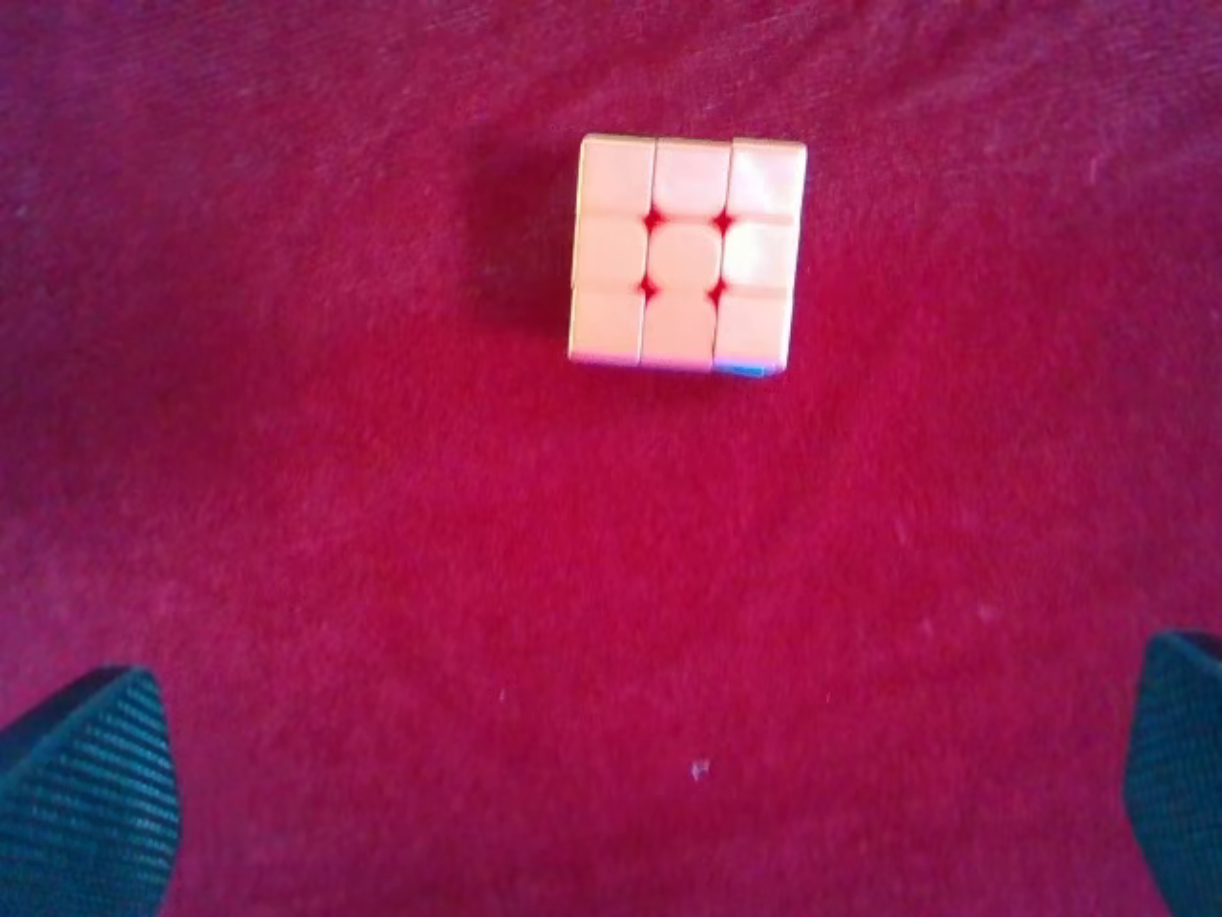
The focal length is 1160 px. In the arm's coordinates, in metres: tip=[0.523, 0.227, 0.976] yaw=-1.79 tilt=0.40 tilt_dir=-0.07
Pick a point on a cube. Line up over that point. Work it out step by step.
Cube: pixel (686, 255)
Where the gripper would land: (674, 533)
Offset right in the picture ≈ 0.006 m
Offset up in the picture ≈ 0.075 m
Picture right, in the arm's axes = (cos(yaw), sin(yaw)) = (cos(-1.79), sin(-1.79)) = (-0.217, -0.976)
Picture up, in the arm's axes = (-sin(yaw), cos(yaw)) = (0.976, -0.217)
Move = offset right × picture right + offset up × picture up = 0.006 × (-0.217, -0.976) + 0.075 × (0.976, -0.217) = (0.072, -0.022) m
Goal = tip + move = (0.523, 0.227) + (0.072, -0.022) = (0.595, 0.205) m
Length of the move = √(0.072² + (-0.022)²) = 0.075 m
Already lined up (within 0.02 m)? 0.075 ≥ 0.02, so no
